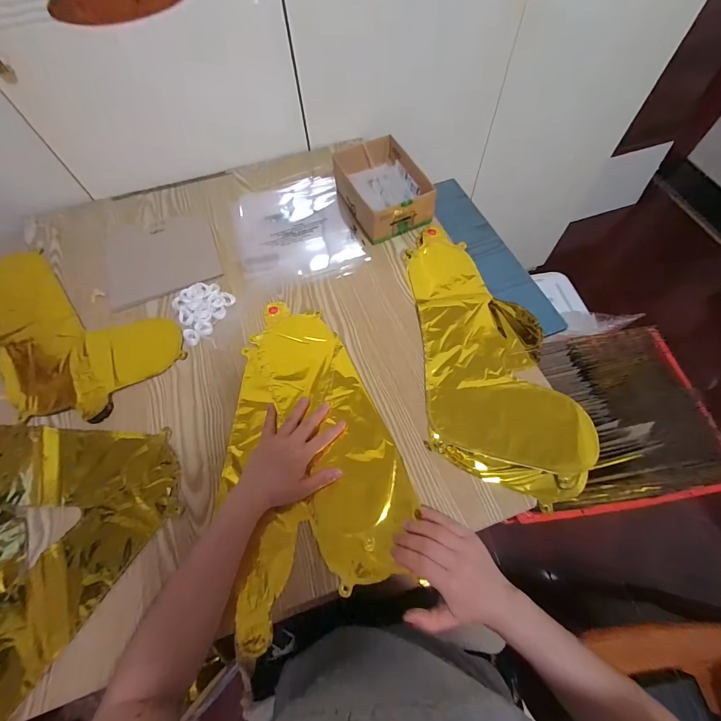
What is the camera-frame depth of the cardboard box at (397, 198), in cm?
63.5
